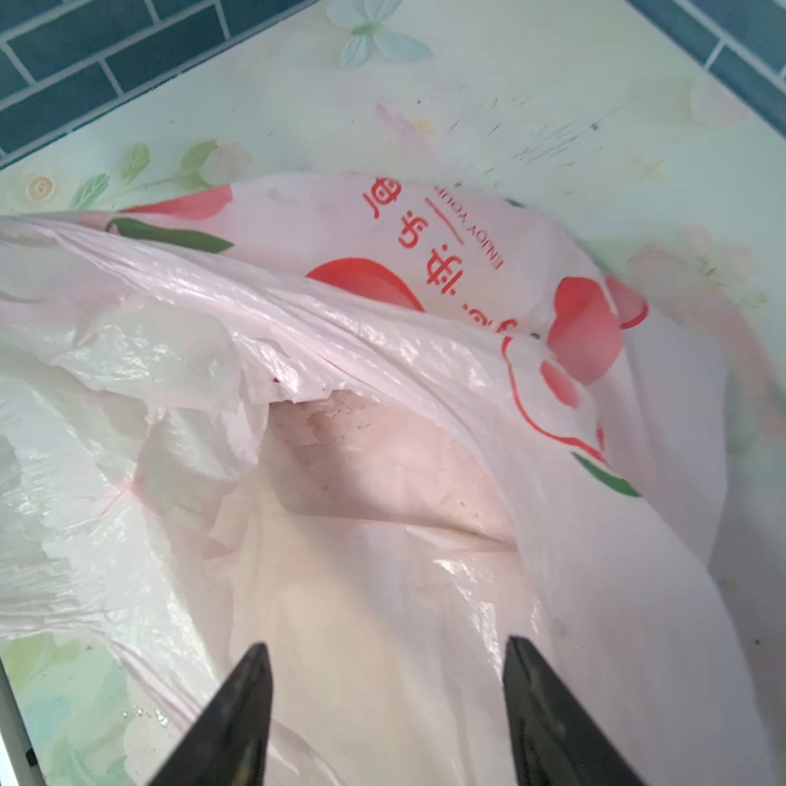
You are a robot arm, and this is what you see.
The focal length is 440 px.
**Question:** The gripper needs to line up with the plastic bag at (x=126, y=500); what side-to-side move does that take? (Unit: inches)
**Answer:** The off-center distance of the plastic bag at (x=126, y=500) from the gripper centerline is 4 inches to the left.

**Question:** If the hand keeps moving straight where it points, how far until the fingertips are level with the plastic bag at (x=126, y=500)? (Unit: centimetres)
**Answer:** In the pointing direction, the distance still to close between the jaws and the plastic bag at (x=126, y=500) is 7 centimetres.

